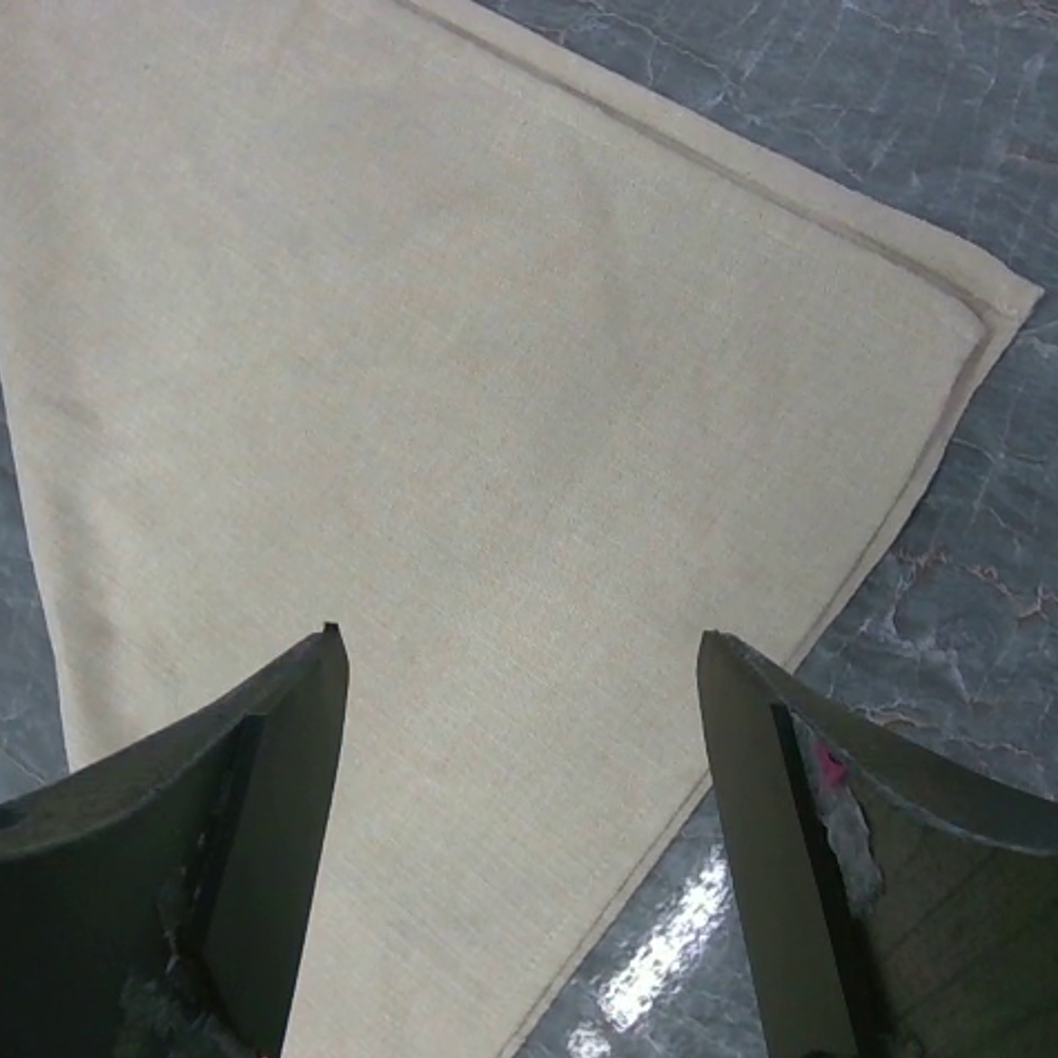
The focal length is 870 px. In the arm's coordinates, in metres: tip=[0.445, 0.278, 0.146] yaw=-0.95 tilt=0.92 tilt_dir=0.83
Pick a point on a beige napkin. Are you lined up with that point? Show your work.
Beige napkin: at (415, 335)
Where the gripper would land if it went straight down: (636, 614)
Gap right in the image ≈ -0.073 m
Gap up in the image ≈ 0.093 m
Image right, in the arm's axes = (cos(yaw), sin(yaw)) = (cos(-0.95), sin(-0.95)) = (0.582, -0.813)
Image up, in the arm's axes = (-sin(yaw), cos(yaw)) = (0.813, 0.582)
Move = gap right × image right + gap up × image up = -0.073 × (0.582, -0.813) + 0.093 × (0.813, 0.582) = (0.033, 0.113) m
Target = tip + move = (0.445, 0.278) + (0.033, 0.113) = (0.478, 0.391) m
Distance to move = √(0.033² + 0.113²) = 0.118 m
Lined up (within 0.02 m)? 0.118 ≥ 0.02, so no
